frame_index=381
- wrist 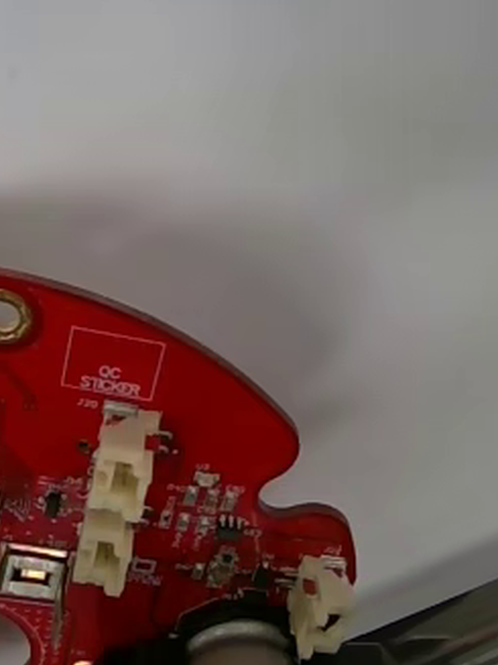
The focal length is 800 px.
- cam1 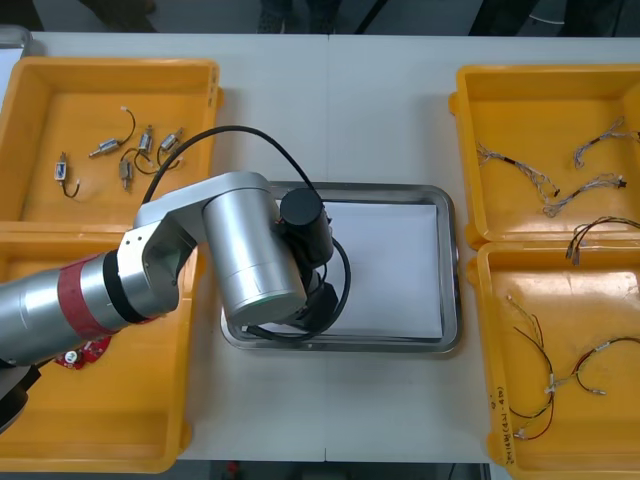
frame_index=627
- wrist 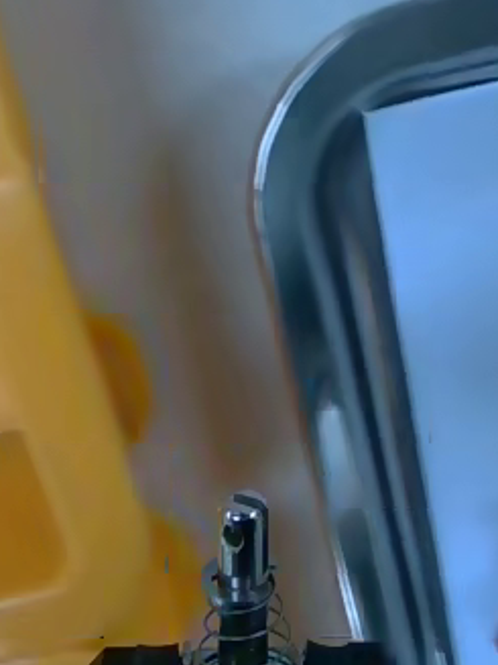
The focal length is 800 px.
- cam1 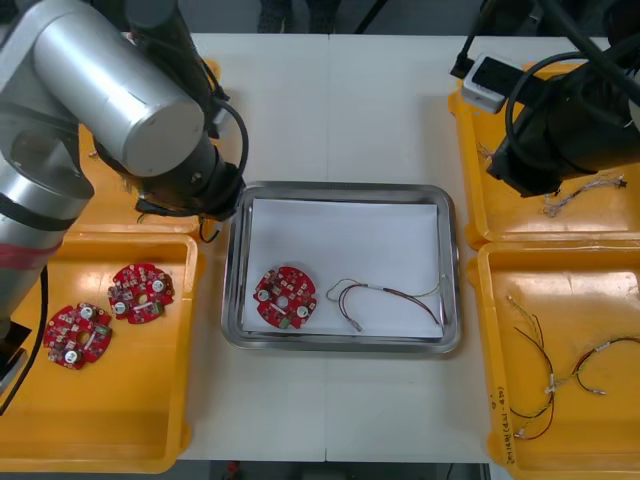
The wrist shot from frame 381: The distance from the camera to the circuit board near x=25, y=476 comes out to 9.3cm.
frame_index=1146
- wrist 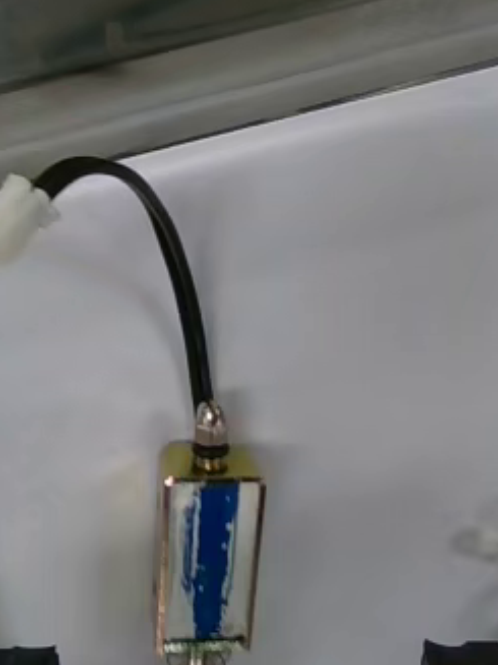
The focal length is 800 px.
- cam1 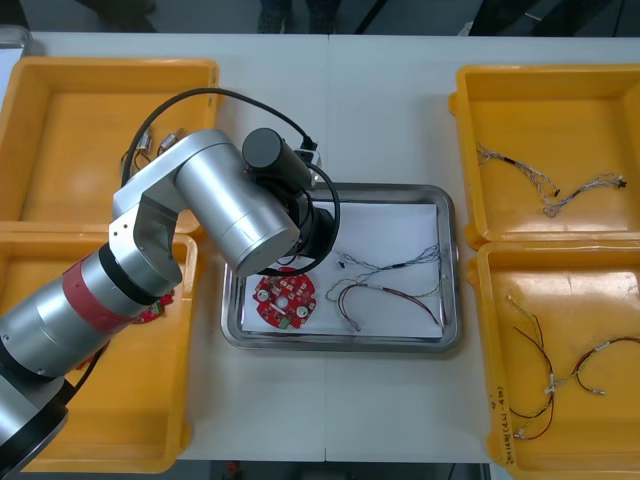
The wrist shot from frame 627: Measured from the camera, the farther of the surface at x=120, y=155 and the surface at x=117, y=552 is the surface at x=120, y=155.
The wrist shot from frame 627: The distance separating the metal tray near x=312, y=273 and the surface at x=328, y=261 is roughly 0.7cm.
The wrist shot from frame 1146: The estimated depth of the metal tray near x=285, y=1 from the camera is 10.0cm.
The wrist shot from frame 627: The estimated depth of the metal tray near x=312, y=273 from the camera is 17.2cm.
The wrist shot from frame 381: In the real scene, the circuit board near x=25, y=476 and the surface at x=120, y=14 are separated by 5.5cm, point to point.
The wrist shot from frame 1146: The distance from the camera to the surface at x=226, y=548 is 13.0cm.
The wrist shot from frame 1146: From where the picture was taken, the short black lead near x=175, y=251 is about 13.0cm away.
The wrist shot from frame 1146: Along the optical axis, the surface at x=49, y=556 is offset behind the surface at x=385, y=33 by 2.1cm.
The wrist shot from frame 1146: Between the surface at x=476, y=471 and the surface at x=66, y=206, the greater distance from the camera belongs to the surface at x=476, y=471.
